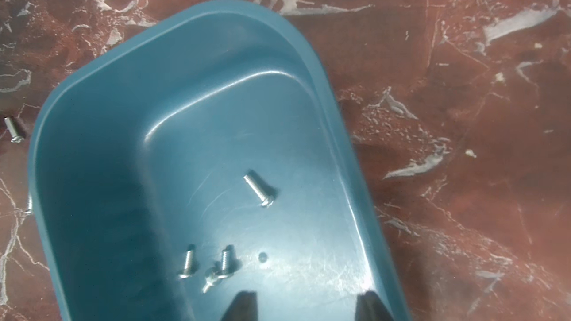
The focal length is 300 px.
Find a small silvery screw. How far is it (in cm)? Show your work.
Pixel: (265, 198)
Edge pixels: (248, 173), (270, 205)
Span in pixels = sqrt((270 - 248)^2 + (205 - 173)^2) = 39 px
True span ≈ 2.3 cm
Distance = focal length * true span / span in pixels = 300 * 2.3 / 39 = 17.7 cm
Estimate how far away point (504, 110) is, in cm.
15.9
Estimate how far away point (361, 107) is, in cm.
17.7
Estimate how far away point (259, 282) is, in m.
0.194
